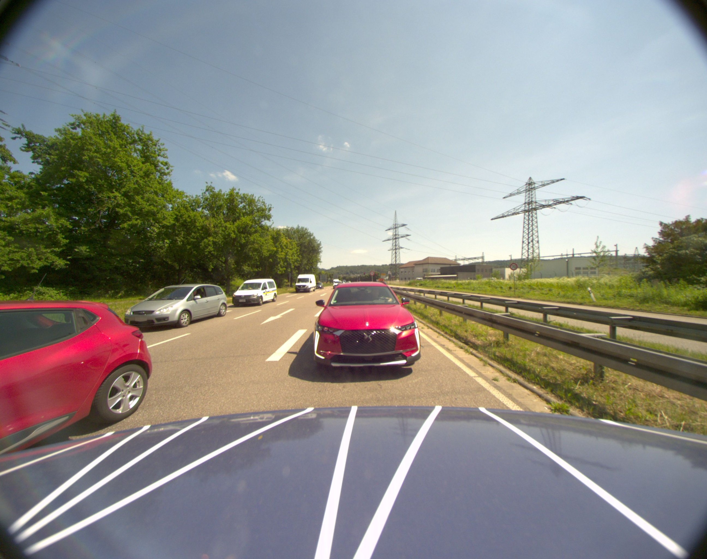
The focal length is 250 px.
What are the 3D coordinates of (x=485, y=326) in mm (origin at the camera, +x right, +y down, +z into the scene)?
(2843, 967, 5407)

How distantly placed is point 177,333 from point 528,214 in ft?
219

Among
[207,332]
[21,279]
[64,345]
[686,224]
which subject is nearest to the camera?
[64,345]

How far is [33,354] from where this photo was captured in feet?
8.31

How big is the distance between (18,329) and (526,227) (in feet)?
222

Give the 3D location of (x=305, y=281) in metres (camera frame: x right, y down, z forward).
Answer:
(-7.20, -0.08, 35.81)

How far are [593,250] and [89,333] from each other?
37312 mm

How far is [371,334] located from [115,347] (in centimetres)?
320

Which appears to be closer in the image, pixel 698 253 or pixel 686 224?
pixel 698 253

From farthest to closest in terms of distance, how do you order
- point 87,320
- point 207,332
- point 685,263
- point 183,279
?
point 183,279 → point 685,263 → point 207,332 → point 87,320

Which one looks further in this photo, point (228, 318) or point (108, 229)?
point (108, 229)

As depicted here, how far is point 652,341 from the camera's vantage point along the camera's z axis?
16.2 feet

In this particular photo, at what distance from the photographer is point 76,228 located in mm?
18462

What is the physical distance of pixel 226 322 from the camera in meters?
10.7

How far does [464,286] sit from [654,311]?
2702 cm

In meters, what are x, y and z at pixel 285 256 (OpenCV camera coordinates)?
(-9.97, -3.71, 35.80)

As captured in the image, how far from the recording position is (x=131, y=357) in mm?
3074

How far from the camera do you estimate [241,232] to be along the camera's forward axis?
24.1 metres

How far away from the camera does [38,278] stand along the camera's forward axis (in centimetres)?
1743

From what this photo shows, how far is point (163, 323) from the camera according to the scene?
826cm

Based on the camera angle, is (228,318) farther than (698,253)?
No

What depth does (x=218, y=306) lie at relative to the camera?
11298 mm

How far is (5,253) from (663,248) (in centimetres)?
4505
